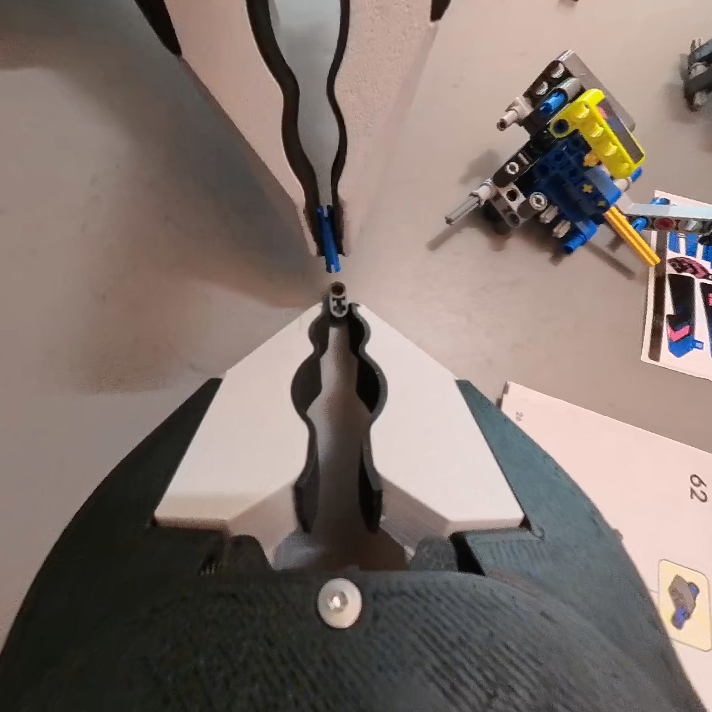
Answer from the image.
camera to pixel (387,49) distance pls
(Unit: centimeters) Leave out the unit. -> 8.3
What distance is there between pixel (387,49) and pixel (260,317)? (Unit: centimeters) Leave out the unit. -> 9.9
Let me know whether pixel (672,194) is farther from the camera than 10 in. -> nope
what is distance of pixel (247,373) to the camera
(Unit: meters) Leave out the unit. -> 0.095
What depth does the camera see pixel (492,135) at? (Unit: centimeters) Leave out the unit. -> 18.0
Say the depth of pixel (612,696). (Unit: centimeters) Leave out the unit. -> 4.5
